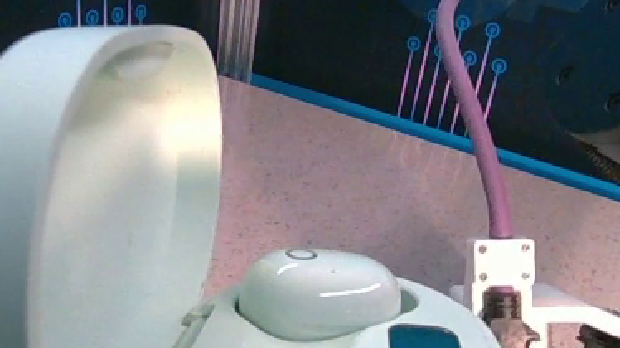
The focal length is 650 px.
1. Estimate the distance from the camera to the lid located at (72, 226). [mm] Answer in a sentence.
I'd estimate 63 mm.
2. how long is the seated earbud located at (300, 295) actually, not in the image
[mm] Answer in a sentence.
I'd guess 21 mm.
